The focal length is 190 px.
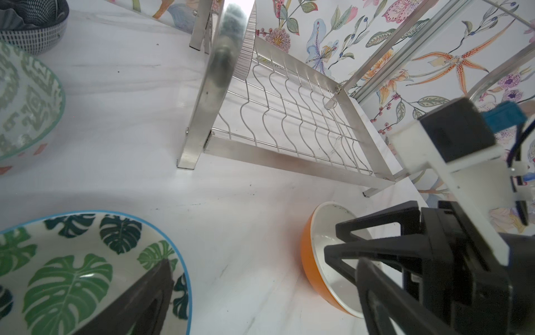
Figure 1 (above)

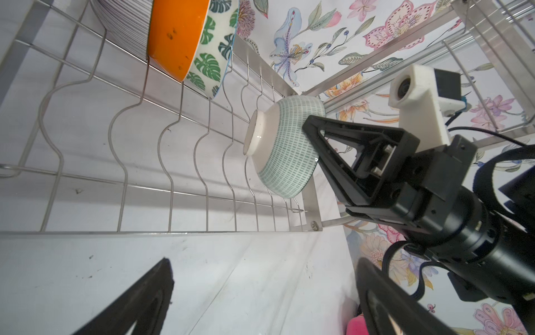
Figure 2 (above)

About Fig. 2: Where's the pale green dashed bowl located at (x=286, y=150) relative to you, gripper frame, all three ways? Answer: 2.2 cm to the right, 1.8 cm up, 9.9 cm forward
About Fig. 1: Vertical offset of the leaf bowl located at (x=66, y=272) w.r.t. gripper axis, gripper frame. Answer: 3.5 cm down
